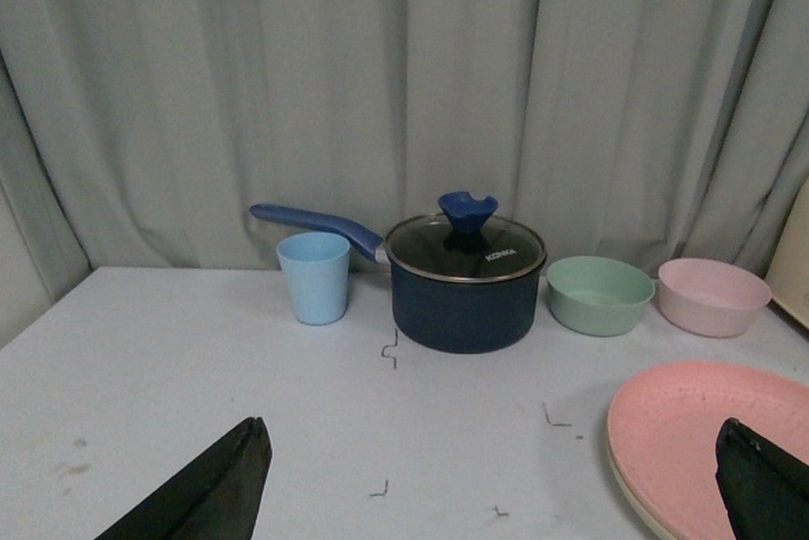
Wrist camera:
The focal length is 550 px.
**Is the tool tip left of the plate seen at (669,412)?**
yep

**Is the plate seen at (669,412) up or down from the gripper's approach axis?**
Down.

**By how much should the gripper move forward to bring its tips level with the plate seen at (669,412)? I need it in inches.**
Roughly 11 inches.

